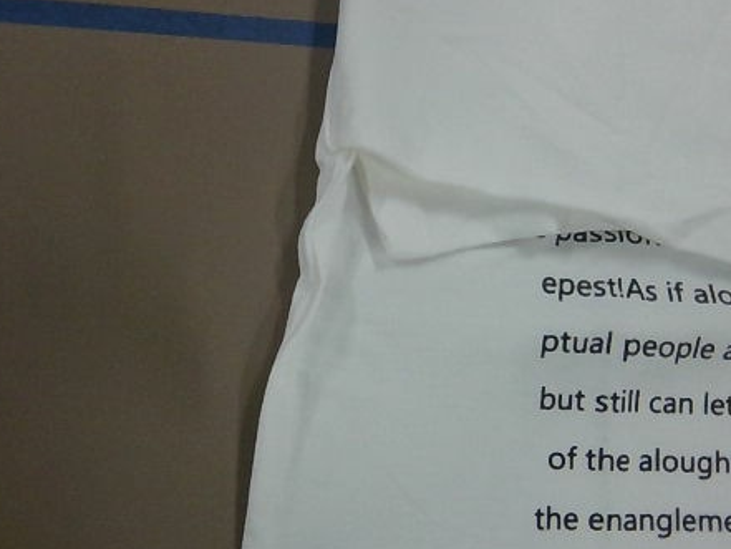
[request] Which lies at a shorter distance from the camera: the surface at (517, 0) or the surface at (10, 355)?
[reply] surface at (10, 355)
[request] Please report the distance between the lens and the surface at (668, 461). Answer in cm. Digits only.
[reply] 31
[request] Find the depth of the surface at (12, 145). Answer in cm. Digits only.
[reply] 27
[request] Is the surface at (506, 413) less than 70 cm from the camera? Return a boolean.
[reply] True
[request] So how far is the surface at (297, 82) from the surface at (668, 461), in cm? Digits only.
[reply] 21
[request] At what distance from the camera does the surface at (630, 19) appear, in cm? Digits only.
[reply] 32
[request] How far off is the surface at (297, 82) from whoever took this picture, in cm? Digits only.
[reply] 29
